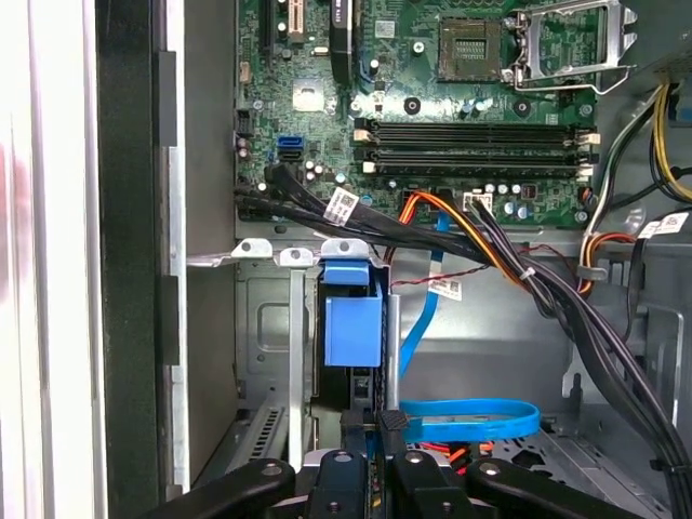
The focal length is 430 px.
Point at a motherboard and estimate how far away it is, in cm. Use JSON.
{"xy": [387, 100], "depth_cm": 29.5}
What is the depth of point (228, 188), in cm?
27.4
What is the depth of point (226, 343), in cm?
28.8
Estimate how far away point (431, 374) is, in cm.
32.5
